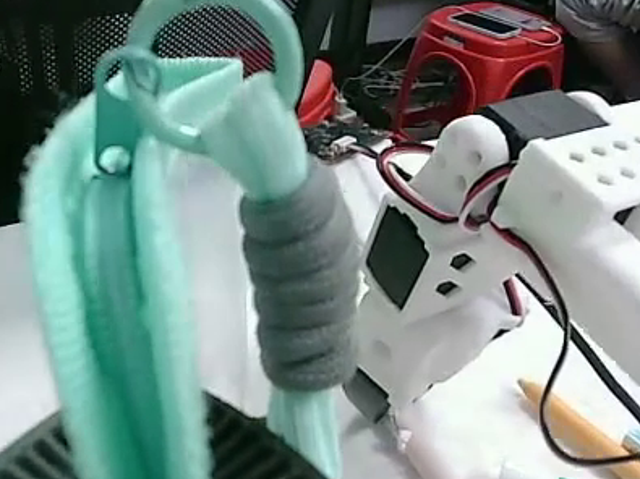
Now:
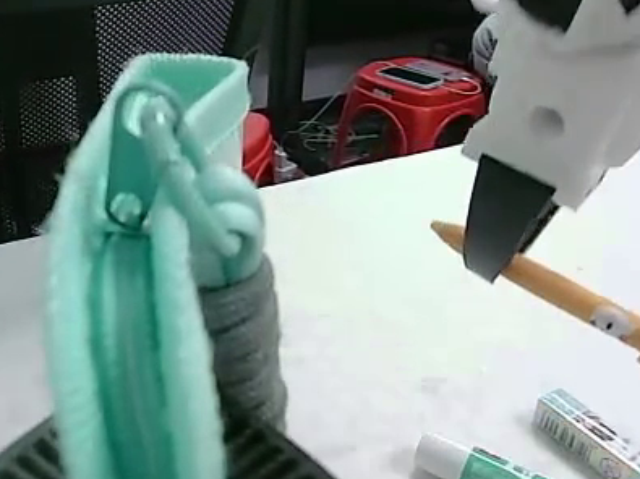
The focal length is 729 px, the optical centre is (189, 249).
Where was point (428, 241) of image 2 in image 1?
hidden
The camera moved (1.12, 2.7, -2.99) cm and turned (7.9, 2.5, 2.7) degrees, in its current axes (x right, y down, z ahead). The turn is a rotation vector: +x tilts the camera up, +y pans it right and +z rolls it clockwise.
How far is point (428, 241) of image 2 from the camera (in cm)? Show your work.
Same point in image 1: hidden, so can't triangulate
Depth ~ 54.6 cm
